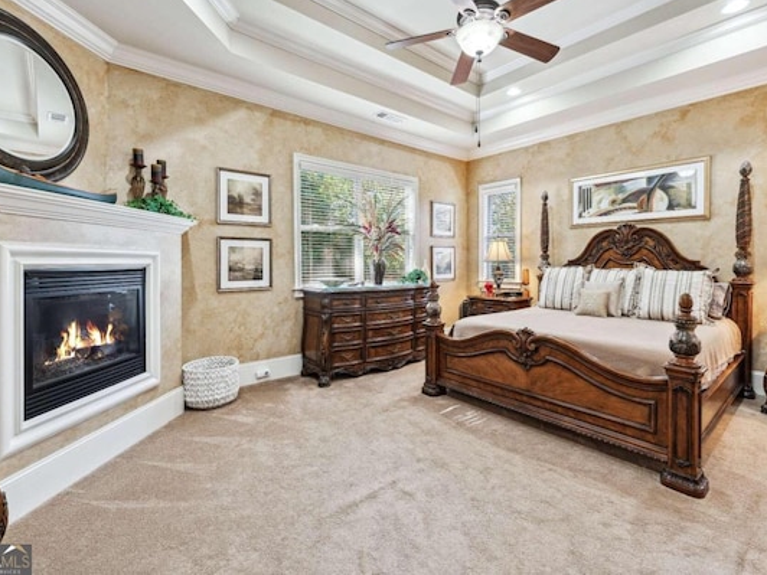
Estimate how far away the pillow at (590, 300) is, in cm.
367.6
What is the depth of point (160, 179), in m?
3.244
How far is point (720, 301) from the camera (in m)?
3.438
